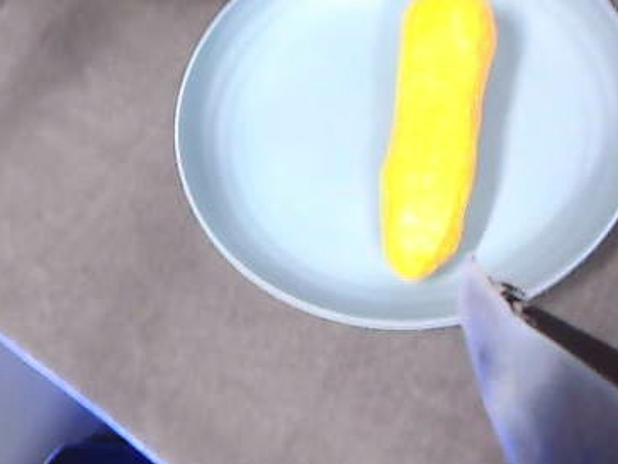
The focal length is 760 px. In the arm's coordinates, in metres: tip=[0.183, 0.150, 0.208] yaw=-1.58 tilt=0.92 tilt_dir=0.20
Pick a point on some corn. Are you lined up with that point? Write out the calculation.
Corn: at (435, 131)
Going straight down, the gripper lands at: (334, 459)
Gap right in the picture: about 0.053 m
Gap up in the picture: about 0.116 m
Picture right, in the arm's axes = (cos(yaw), sin(yaw)) = (cos(-1.58), sin(-1.58)) = (-0.009, -1.000)
Picture up, in the arm's axes = (-sin(yaw), cos(yaw)) = (1.000, -0.009)
Move = gap right * picture right + gap up * picture up = 0.053 * (-0.009, -1.000) + 0.116 * (1.000, -0.009) = (0.116, -0.054) m
New position = tip + move = (0.183, 0.150) + (0.116, -0.054) = (0.299, 0.096) m
Length of the move = sqrt(0.116^2 + (-0.054)^2) = 0.128 m
Lined up (within 0.02 m)? 0.128 >= 0.02, so no
